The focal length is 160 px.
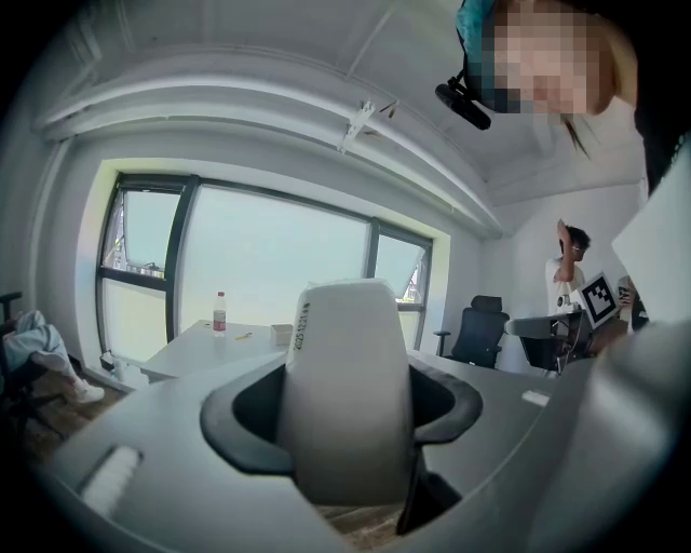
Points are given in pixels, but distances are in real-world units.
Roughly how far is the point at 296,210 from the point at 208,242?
78.1 centimetres

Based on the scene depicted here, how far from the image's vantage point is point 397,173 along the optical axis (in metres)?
1.14

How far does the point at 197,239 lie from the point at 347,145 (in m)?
1.32

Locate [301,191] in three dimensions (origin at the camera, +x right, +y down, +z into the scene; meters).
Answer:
(-0.344, -0.653, 1.197)

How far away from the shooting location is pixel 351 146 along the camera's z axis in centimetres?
89.6

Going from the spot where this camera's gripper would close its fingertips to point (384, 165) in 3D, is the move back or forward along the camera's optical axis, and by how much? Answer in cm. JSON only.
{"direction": "forward", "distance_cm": 93.8}

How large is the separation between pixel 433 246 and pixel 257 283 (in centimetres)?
200.4

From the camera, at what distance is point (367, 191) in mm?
1236

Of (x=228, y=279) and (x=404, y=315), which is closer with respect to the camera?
(x=228, y=279)

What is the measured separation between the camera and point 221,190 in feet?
3.55

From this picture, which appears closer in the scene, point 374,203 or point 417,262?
point 374,203

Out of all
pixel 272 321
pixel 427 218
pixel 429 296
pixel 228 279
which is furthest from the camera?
pixel 429 296

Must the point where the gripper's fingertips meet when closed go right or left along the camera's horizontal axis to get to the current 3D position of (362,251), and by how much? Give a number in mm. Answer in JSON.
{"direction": "right", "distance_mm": 166}

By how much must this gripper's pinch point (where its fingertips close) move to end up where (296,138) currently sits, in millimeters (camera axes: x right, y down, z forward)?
(-336, -964, 782)

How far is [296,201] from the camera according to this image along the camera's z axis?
4.241 feet

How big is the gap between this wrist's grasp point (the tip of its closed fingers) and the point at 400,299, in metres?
2.12

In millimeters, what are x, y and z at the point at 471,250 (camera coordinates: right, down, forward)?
(1784, -334, 1962)

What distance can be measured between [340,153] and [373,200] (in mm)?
439

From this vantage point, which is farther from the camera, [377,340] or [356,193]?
[356,193]

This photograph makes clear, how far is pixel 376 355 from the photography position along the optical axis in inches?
2.85

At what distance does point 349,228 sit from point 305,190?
1.876 ft

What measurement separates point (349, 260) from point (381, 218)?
0.54m

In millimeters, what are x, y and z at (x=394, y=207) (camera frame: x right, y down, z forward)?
(438, -583, 1354)

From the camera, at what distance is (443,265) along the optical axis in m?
1.76

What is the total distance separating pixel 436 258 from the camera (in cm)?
185.0

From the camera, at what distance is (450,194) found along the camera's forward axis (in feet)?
4.04

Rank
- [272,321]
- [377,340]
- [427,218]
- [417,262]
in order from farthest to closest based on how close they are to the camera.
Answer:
[417,262] > [427,218] > [272,321] > [377,340]
